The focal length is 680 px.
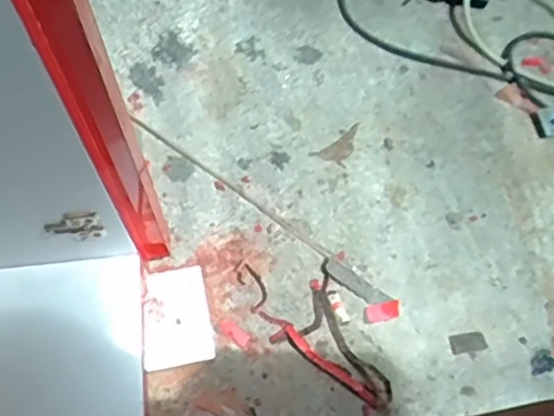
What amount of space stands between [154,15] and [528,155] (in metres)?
0.49

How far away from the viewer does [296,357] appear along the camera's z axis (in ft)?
2.31

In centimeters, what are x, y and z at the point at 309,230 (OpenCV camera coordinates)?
(3.6, 2.5, 76.6)

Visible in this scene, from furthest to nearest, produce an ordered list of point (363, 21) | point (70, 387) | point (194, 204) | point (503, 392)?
point (363, 21), point (194, 204), point (503, 392), point (70, 387)

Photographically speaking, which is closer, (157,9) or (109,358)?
(109,358)

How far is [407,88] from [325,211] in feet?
0.63

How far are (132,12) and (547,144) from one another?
53.4cm

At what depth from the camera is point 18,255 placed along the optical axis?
60.8 cm

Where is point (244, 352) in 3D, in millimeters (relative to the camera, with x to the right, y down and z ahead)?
(-34, 151, 710)

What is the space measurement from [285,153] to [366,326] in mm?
224

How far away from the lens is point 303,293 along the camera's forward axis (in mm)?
736

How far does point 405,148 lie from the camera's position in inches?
31.85

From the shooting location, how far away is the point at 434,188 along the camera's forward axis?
0.78 metres

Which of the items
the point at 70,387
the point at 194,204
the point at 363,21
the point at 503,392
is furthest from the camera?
the point at 363,21

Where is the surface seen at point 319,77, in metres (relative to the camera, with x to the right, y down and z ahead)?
(0.052, -0.161, 0.851)

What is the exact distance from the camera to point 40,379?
24.18 inches

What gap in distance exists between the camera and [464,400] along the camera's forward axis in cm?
68.9

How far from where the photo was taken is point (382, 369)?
2.306 ft

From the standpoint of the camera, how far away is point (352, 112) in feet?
2.72

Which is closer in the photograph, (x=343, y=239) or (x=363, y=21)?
(x=343, y=239)

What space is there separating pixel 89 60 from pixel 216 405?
1.304ft

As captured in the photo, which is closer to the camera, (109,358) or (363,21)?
(109,358)

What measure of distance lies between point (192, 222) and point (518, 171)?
1.225 feet
